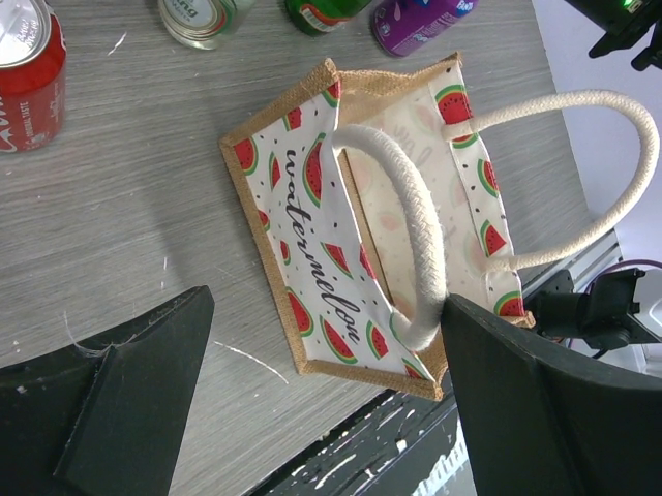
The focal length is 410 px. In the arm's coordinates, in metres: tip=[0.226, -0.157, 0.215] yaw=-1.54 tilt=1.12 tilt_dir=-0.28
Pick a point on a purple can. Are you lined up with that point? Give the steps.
Purple can: at (405, 25)
Going straight down, the gripper lands at: (186, 302)
Gap right in the picture ≈ 0.195 m
Gap up in the picture ≈ 0.294 m
Picture right, in the arm's axes = (cos(yaw), sin(yaw)) = (cos(-1.54), sin(-1.54)) = (0.031, -1.000)
Picture up, in the arm's axes = (-sin(yaw), cos(yaw)) = (1.000, 0.031)
Move = gap right × picture right + gap up × picture up = 0.195 × (0.031, -1.000) + 0.294 × (1.000, 0.031) = (0.300, -0.186) m
New position = tip + move = (0.226, -0.157) + (0.300, -0.186) = (0.526, -0.343) m
Distance to move = √(0.300² + (-0.186)²) = 0.353 m
Lined up (within 0.02 m)? 0.353 ≥ 0.02, so no
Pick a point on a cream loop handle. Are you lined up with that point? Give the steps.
Cream loop handle: at (619, 102)
Going straight down, the gripper lands at: (186, 302)
Gap right in the picture ≈ 0.205 m
Gap up in the picture ≈ 0.128 m
Picture right, in the arm's axes = (cos(yaw), sin(yaw)) = (cos(-1.54), sin(-1.54)) = (0.031, -1.000)
Picture up, in the arm's axes = (-sin(yaw), cos(yaw)) = (1.000, 0.031)
Move = gap right × picture right + gap up × picture up = 0.205 × (0.031, -1.000) + 0.128 × (1.000, 0.031) = (0.134, -0.201) m
New position = tip + move = (0.226, -0.157) + (0.134, -0.201) = (0.360, -0.358) m
Distance to move = √(0.134² + (-0.201)²) = 0.242 m
Lined up (within 0.02 m)? 0.242 ≥ 0.02, so no
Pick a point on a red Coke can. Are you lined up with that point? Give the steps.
Red Coke can: at (33, 51)
Going straight down, the gripper lands at: (186, 302)
Gap right in the picture ≈ -0.104 m
Gap up in the picture ≈ 0.111 m
Picture right, in the arm's axes = (cos(yaw), sin(yaw)) = (cos(-1.54), sin(-1.54)) = (0.031, -1.000)
Picture up, in the arm's axes = (-sin(yaw), cos(yaw)) = (1.000, 0.031)
Move = gap right × picture right + gap up × picture up = -0.104 × (0.031, -1.000) + 0.111 × (1.000, 0.031) = (0.108, 0.107) m
New position = tip + move = (0.226, -0.157) + (0.108, 0.107) = (0.334, -0.050) m
Distance to move = √(0.108² + 0.107²) = 0.152 m
Lined up (within 0.02 m)? 0.152 ≥ 0.02, so no
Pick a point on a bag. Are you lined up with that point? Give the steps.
Bag: at (362, 266)
Going straight down, the gripper lands at: (186, 302)
Gap right in the picture ≈ 0.069 m
Gap up in the picture ≈ 0.022 m
Picture right, in the arm's axes = (cos(yaw), sin(yaw)) = (cos(-1.54), sin(-1.54)) = (0.031, -1.000)
Picture up, in the arm's axes = (-sin(yaw), cos(yaw)) = (1.000, 0.031)
Move = gap right × picture right + gap up × picture up = 0.069 × (0.031, -1.000) + 0.022 × (1.000, 0.031) = (0.024, -0.068) m
New position = tip + move = (0.226, -0.157) + (0.024, -0.068) = (0.250, -0.225) m
Distance to move = √(0.024² + (-0.068)²) = 0.072 m
Lined up (within 0.02 m)? 0.072 ≥ 0.02, so no
